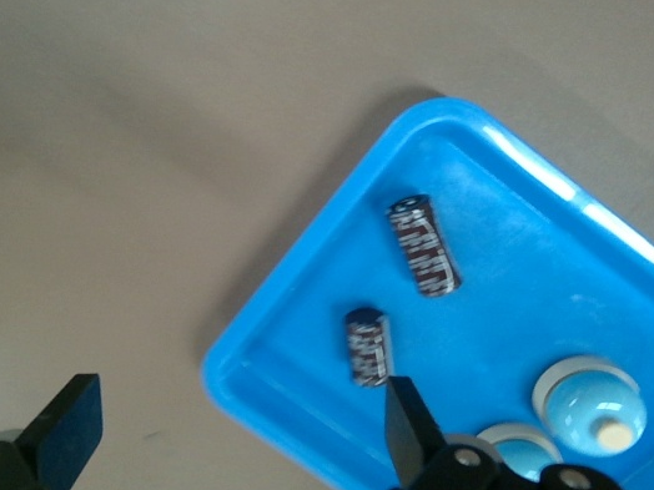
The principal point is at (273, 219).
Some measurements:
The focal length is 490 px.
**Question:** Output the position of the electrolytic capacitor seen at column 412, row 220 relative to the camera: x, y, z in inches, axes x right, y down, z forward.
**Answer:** 3.3, 0.0, 11.5

